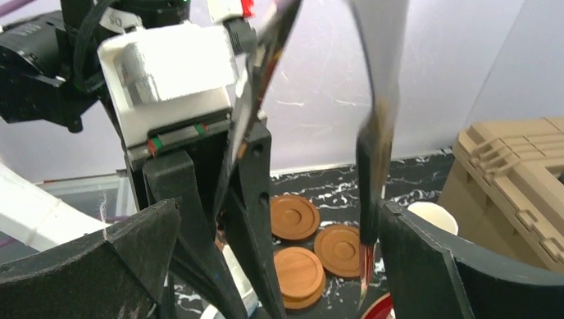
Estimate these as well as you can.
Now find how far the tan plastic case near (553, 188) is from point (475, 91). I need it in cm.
It comes to 41.6 cm.
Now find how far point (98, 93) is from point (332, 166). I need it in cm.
It comes to 61.1 cm.
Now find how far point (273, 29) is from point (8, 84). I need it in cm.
It comes to 20.9 cm.
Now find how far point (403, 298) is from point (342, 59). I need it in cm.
It comes to 62.5 cm.
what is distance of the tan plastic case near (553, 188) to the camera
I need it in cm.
Approximately 47.5 cm.
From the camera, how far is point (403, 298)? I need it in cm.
Approximately 11.3 cm.
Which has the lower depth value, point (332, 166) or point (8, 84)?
It's point (8, 84).
